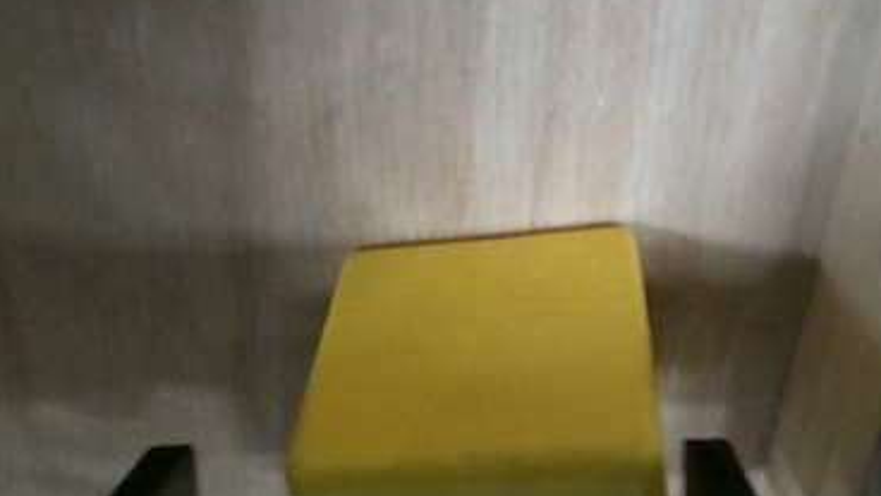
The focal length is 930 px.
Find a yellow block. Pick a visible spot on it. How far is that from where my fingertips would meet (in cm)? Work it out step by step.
Where the fingertips would meet: at (440, 466), depth ≈ 16.4 cm
Yellow block: at (482, 446), depth ≈ 12.6 cm
Ahead = object depth - fingertip depth = 12.6 - 16.4 = -3.8 cm
Right of the fingertips ≈ 0.8 cm
Down from the fingertips ≈ -1.7 cm
Distance = √(ahead² + right² + down²) = √((-3.8)² + 0.8² + (-1.7)²) = 4.2 cm
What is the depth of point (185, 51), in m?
0.153
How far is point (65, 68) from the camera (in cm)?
15.6
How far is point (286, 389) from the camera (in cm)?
18.6
